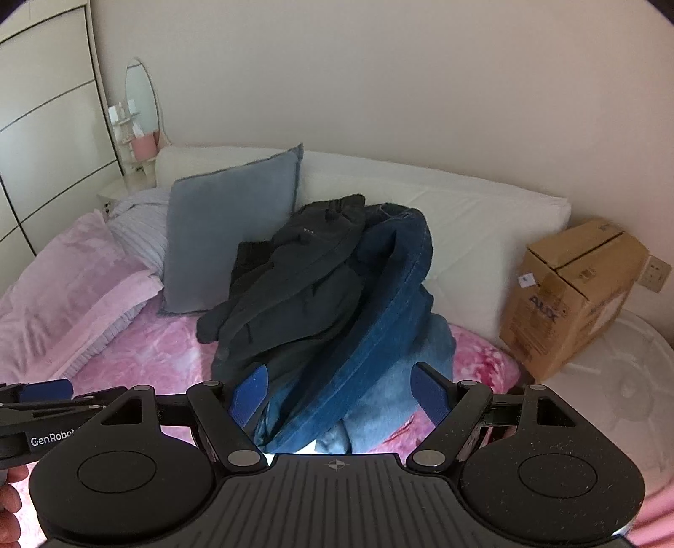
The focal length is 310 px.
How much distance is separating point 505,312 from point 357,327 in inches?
13.12

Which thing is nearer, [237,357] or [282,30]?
[237,357]

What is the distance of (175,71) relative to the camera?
3.118 ft

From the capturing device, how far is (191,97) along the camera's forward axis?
100.7 centimetres

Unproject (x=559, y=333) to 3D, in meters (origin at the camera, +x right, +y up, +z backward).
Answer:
(0.363, -0.066, -0.421)

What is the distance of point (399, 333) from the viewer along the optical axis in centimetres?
43.4

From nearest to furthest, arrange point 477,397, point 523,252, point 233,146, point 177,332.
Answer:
1. point 477,397
2. point 523,252
3. point 177,332
4. point 233,146

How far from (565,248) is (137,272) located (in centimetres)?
94.8

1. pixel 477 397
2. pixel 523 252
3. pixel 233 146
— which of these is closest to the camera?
pixel 477 397

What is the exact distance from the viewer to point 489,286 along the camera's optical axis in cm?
56.5

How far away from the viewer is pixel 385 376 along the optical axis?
45.9 cm

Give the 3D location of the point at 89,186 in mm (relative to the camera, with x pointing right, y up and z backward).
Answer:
(-1643, 707, -1535)

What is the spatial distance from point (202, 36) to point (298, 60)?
481mm

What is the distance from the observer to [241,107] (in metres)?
0.916

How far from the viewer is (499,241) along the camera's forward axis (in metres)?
0.530

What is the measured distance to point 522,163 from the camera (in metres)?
0.567

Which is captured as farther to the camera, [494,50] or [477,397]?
[494,50]

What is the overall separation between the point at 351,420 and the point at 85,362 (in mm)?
747

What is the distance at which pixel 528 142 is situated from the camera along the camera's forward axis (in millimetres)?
530

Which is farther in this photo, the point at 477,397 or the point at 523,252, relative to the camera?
the point at 523,252

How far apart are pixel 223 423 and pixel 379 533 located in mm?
48

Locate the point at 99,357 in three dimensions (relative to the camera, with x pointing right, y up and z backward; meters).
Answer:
(-0.659, -0.178, -0.682)

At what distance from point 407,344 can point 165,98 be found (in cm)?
146.5
